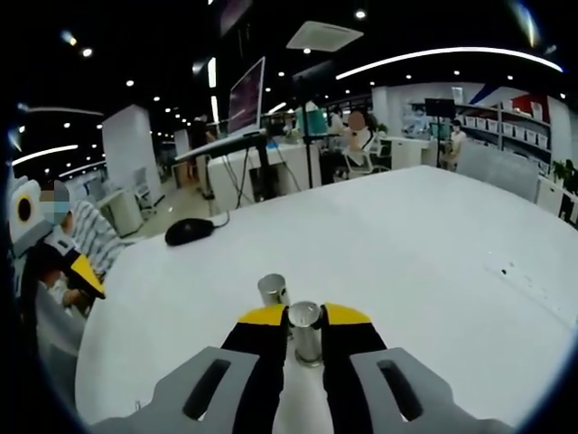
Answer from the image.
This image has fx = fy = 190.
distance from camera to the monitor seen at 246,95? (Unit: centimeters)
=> 52.3
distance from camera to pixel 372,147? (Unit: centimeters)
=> 315.0
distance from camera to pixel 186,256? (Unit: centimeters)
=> 28.1
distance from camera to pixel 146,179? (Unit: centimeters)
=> 294.1
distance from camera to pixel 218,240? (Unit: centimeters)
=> 32.1
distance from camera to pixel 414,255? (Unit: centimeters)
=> 22.1
